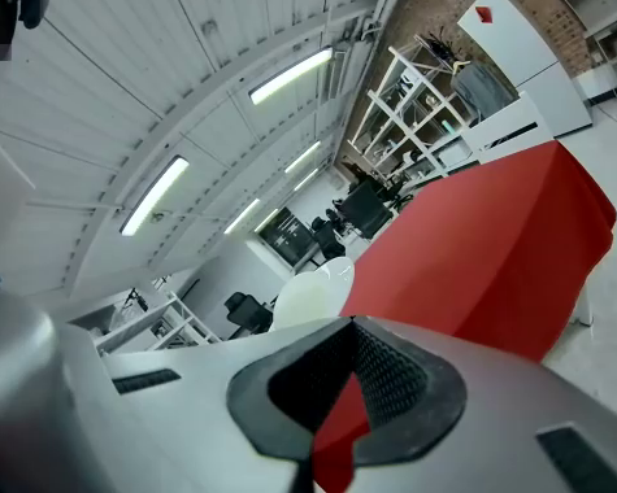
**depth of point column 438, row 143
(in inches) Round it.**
About 87 inches.

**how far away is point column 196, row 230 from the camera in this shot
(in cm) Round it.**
About 449 centimetres.

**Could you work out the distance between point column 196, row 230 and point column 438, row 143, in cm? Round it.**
About 520 centimetres.

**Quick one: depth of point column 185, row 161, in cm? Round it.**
About 197 centimetres.

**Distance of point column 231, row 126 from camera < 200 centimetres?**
No.

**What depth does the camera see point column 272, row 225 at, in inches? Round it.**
About 214 inches.

